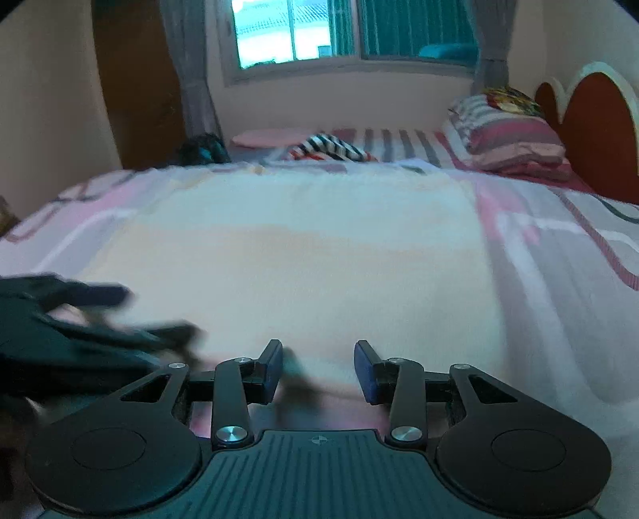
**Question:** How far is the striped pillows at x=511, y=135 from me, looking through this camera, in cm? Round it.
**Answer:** Approx. 95 cm.

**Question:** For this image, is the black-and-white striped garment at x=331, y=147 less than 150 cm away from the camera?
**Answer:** Yes.

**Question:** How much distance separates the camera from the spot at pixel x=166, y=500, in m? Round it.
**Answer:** Approx. 0.04 m.

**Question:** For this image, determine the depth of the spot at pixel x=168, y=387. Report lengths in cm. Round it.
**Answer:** Approx. 7 cm.

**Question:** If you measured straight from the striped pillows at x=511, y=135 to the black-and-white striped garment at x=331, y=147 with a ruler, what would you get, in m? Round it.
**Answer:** Approx. 0.80 m.

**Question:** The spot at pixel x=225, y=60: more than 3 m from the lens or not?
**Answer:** No.

